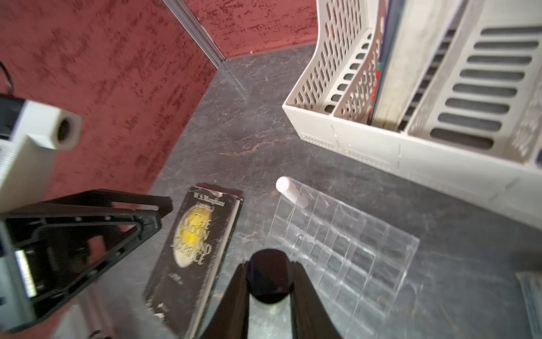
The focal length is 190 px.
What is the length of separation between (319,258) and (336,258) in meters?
0.02

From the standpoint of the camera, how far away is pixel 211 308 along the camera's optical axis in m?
0.31

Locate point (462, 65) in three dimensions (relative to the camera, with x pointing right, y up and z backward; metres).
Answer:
(0.273, 0.131, -0.265)

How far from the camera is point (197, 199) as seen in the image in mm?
400

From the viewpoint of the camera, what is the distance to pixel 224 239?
0.33 metres

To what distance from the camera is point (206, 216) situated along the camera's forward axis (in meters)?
0.36

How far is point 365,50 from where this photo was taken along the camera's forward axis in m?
0.36

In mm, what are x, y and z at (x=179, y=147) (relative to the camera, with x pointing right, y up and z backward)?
(-259, 50, -557)

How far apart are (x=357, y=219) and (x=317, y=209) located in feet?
0.18

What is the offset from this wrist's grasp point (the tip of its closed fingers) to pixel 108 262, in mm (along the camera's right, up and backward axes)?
(-113, -13, -39)

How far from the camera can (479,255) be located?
0.625ft

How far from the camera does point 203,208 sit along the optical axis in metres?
0.38

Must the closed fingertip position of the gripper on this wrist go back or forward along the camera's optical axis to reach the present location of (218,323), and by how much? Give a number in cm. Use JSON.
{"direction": "back", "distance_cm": 3.6}

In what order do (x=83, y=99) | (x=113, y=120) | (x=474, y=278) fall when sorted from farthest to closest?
1. (x=113, y=120)
2. (x=83, y=99)
3. (x=474, y=278)

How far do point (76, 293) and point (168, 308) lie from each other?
246 millimetres

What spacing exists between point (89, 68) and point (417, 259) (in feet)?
2.29

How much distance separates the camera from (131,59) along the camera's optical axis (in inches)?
19.79

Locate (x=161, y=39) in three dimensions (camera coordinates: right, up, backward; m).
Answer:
(-0.307, 0.340, -0.549)

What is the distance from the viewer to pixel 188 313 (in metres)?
0.30

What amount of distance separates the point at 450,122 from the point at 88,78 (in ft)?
2.30

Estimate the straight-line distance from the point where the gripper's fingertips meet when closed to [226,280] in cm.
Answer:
26.1

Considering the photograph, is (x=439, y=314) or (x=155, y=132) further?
(x=155, y=132)

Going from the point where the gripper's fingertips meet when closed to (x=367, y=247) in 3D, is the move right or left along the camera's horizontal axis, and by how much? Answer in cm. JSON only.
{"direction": "right", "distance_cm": 12.4}

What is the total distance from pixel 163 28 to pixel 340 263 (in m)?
0.69

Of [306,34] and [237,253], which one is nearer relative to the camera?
[237,253]

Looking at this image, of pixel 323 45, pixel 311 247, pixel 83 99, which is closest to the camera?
pixel 311 247
